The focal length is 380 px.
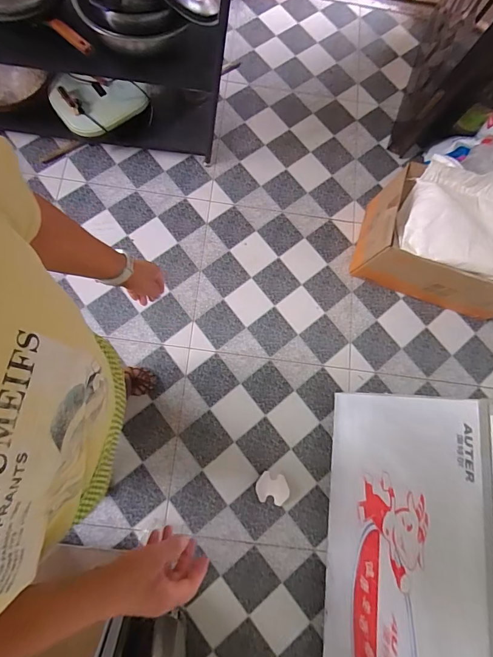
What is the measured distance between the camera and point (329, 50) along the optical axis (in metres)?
1.66

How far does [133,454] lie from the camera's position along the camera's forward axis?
1.34m

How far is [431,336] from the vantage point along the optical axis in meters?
1.55

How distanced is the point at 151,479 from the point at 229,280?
744mm

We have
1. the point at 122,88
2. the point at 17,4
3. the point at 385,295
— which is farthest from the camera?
the point at 385,295

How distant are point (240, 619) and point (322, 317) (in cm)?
101.3

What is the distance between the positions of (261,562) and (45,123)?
69.32 inches

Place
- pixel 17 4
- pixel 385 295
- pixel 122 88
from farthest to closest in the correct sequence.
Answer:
pixel 385 295, pixel 122 88, pixel 17 4

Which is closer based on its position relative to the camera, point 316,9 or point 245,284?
point 245,284

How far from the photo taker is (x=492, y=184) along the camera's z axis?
51.12 inches

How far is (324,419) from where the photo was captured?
1.43m

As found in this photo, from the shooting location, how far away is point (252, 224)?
1.52 meters

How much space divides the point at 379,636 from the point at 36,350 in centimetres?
109.9

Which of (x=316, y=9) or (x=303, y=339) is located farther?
(x=316, y=9)

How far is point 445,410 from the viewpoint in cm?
82.2

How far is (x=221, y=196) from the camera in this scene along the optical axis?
4.985ft

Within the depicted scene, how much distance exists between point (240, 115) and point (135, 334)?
1.03 metres

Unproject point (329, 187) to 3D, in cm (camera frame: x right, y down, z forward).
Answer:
(34.3, -59.5, 158.2)

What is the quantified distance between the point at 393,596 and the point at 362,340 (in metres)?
0.79

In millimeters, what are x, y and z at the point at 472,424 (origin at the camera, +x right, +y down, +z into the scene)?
(405, 167, 757)

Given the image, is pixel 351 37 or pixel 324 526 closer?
pixel 324 526

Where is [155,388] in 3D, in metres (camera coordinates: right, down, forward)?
(-0.324, 0.205, 1.356)

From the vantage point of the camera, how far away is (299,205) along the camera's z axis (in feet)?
5.08
